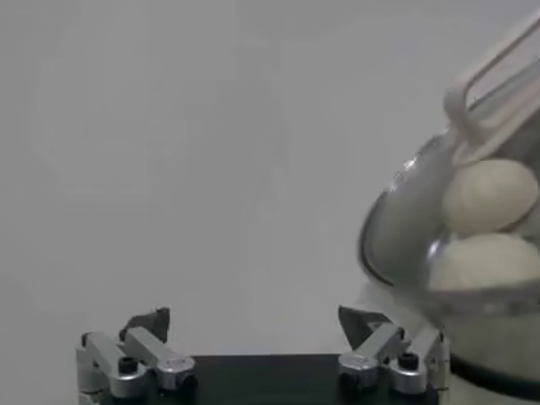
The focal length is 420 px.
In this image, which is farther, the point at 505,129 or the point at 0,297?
the point at 0,297

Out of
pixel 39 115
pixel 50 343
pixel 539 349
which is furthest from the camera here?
pixel 50 343

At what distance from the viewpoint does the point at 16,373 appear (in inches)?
25.10

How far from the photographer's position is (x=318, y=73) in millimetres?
620

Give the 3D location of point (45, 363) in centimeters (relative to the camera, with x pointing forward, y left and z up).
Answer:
(63.9, 36.1, -25.8)

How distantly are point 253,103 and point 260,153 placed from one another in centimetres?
7.2

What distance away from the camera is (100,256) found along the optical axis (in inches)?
24.65

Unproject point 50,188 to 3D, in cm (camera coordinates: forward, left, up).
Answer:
(60.6, 32.9, 2.1)

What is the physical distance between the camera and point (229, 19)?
599 millimetres

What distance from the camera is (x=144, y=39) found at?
589 mm

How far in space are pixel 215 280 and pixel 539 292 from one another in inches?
20.10

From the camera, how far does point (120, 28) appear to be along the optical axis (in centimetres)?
58.5

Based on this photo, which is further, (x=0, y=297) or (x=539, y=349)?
(x=0, y=297)

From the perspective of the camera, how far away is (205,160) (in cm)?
62.0

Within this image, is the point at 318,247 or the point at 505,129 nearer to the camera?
the point at 505,129

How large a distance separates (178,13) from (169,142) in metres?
0.18

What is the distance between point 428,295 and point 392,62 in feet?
1.56

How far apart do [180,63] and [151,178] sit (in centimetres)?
17.0

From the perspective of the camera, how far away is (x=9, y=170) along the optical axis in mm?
595

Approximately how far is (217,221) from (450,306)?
0.45 metres

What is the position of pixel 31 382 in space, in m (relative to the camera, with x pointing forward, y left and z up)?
(0.641, 0.387, -0.292)

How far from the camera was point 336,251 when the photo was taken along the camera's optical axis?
0.65m

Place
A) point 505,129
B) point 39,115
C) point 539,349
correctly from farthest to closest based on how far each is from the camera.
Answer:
1. point 39,115
2. point 505,129
3. point 539,349
